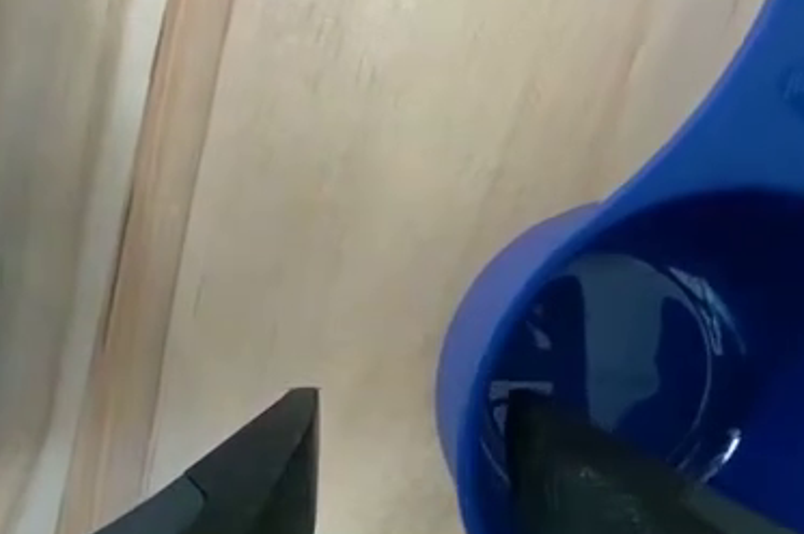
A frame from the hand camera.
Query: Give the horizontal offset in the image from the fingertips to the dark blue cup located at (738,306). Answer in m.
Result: 0.058 metres right
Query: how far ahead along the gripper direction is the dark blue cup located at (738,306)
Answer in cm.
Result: 2.1 centimetres
